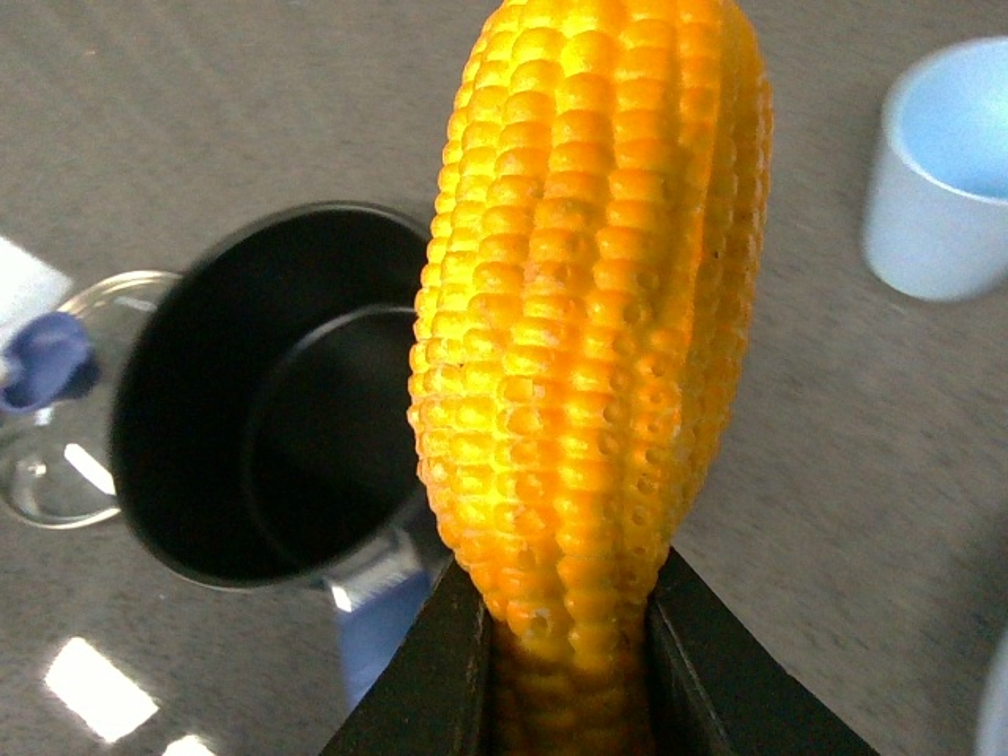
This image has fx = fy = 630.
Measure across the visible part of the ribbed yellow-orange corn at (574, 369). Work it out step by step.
Actual span ~ 4.4 cm
Edge pixels: (416, 344), (733, 395)
Span in the image = sqrt((733 - 416)**2 + (395 - 344)**2) = 321 px
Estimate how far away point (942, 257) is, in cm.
25.7
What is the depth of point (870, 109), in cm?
33.3
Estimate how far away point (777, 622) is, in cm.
25.2
